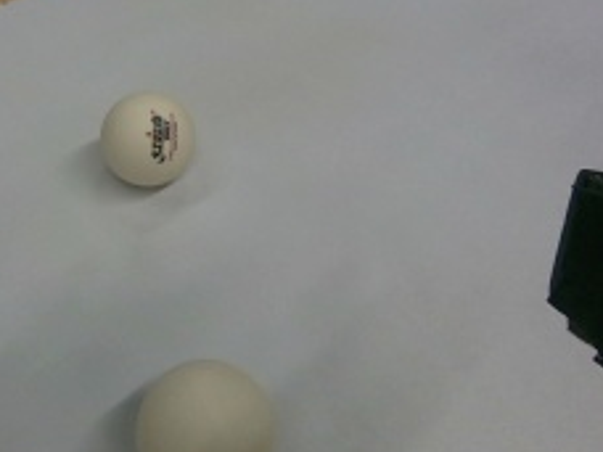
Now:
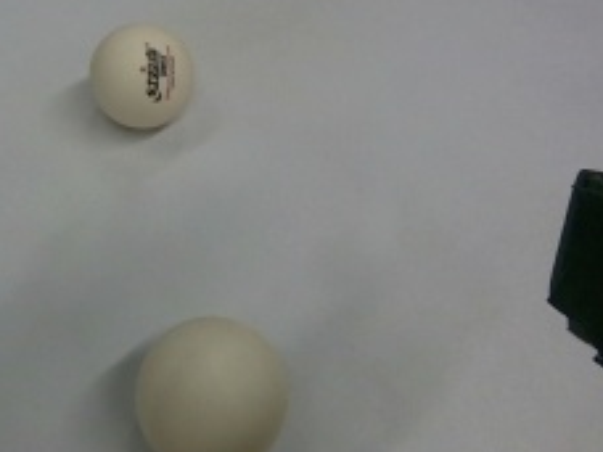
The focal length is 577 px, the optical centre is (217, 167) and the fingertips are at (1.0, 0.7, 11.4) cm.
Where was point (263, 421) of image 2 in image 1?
out of view
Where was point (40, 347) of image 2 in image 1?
[47, 386]
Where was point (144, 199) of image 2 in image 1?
[147, 251]
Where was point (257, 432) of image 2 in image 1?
out of view
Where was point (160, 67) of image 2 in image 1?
[164, 132]
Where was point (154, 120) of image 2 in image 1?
[159, 178]
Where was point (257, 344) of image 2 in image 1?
[248, 384]
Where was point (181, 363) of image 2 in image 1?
[177, 399]
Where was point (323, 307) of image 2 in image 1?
[314, 350]
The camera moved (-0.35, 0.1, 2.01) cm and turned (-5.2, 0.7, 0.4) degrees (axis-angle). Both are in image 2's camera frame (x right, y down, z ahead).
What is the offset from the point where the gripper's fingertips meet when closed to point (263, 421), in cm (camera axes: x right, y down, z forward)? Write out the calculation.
Same point in image 1: out of view, so can't triangulate
Depth ≈ 14.1 cm
Right of the camera = (x - centre x) · depth / focal length = (263 - 217) · 14.1 / 577 = 1.1 cm
Down from the camera = (y - centre y) · depth / focal length = (421 - 167) · 14.1 / 577 = 6.2 cm
Offset = (right, down, depth) - fingertips = (1.1, 6.2, 14.1) - (1.0, 0.7, 11.4) = (0.1, 5.5, 2.7) cm
Would the fingertips close on that exact spot? no
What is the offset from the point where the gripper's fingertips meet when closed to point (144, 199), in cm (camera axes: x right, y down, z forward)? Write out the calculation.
Same point in image 1: (147, 251)
Lens distortion: small
Corrected for the turn = (147, 251) rotated by (5.2, -0.7, -0.4) degrees = (141, 199)
Disparity in x = 141 - 144 = -3 px, too small to triangulate
Depth ≈ 21.3 cm
Right of the camera = (x - centre x) · depth / focal length = (144 - 217) · 21.3 / 577 = -2.7 cm
Down from the camera = (y - centre y) · depth / focal length = (199 - 167) · 21.3 / 577 = 1.2 cm
Offset = (right, down, depth) - fingertips = (-2.7, 1.2, 21.3) - (1.0, 0.7, 11.4) = (-3.7, 0.5, 9.9) cm
Would the fingertips close on that exact spot? no
